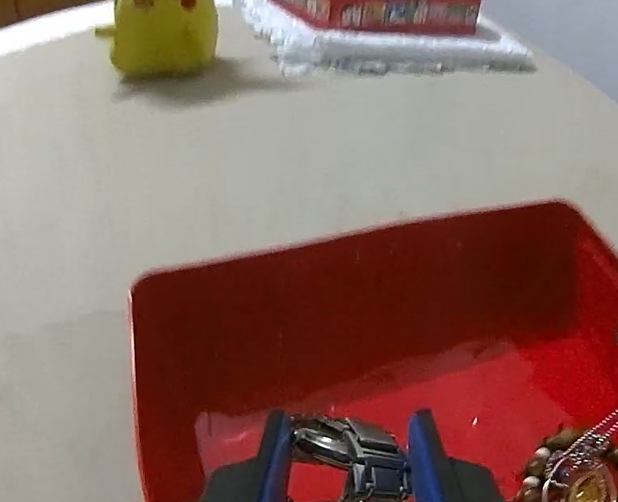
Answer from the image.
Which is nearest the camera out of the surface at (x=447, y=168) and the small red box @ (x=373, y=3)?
The surface at (x=447, y=168).

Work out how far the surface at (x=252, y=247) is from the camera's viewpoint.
330mm.

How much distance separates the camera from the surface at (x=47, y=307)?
291mm.

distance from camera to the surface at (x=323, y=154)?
414mm.

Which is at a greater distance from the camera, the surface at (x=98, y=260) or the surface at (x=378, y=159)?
The surface at (x=378, y=159).

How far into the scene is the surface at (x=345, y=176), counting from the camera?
392mm.

